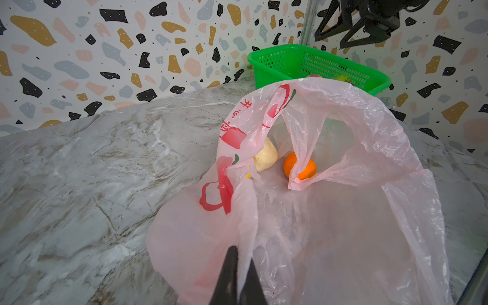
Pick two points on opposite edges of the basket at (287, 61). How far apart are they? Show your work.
Physical size ≈ 36.4 cm
Edges: (252, 65), (381, 72)
Size in the image = √((381 - 252)² + (72 - 65)²) = 129 px
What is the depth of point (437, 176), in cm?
37.2
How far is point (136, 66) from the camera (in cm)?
50.1
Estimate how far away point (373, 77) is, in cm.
49.4
